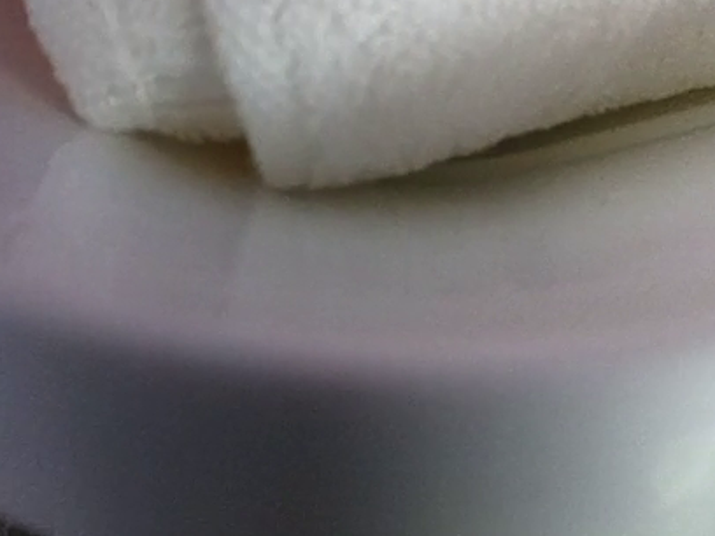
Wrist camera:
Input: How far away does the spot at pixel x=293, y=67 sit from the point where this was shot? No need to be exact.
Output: I'd estimate 4 cm.
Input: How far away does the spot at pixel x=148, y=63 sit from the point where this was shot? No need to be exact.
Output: I'd estimate 4 cm.
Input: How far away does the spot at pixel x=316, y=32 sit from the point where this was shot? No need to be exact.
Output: I'd estimate 4 cm.
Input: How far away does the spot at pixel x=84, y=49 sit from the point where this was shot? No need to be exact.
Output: I'd estimate 4 cm.
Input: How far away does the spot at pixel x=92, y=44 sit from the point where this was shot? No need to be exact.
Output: I'd estimate 4 cm.
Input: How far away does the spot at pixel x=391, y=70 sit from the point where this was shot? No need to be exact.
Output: I'd estimate 4 cm.
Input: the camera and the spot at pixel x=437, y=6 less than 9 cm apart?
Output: yep
